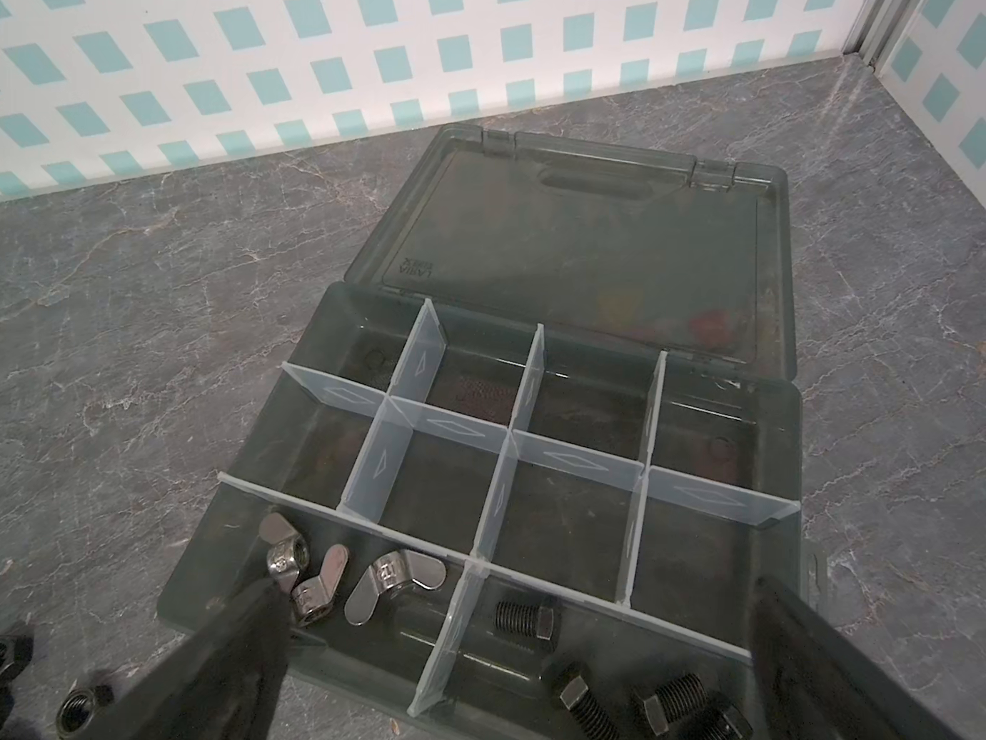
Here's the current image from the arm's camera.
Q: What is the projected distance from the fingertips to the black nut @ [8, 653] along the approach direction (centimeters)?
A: Roughly 10.4 cm ahead of the tips.
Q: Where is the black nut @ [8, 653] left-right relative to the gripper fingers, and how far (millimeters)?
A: About 288 mm left, I think.
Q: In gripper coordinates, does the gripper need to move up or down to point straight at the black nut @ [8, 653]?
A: You'd move down.
